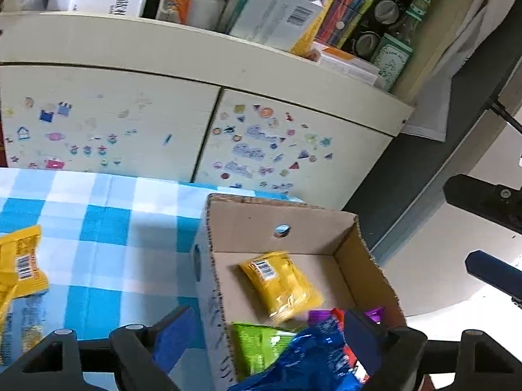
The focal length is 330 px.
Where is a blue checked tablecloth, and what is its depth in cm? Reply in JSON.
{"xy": [112, 233], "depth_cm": 33.3}
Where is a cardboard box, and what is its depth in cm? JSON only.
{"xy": [280, 216], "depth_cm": 35.4}
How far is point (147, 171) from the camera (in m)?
0.405
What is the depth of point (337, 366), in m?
0.206
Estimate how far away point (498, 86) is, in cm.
35.8
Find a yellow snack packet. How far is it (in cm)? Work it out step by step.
Pixel: (280, 282)
Edges: (264, 254), (300, 315)
Size in the image = √((300 − 264)² + (315 − 254)²) = 71 px
Actual size ≈ 7.6 cm
Distance = focal length × actual size / size in the image = 330 × 7.6 / 71 = 35.3 cm
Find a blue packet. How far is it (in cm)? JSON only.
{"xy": [307, 370], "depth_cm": 20.5}
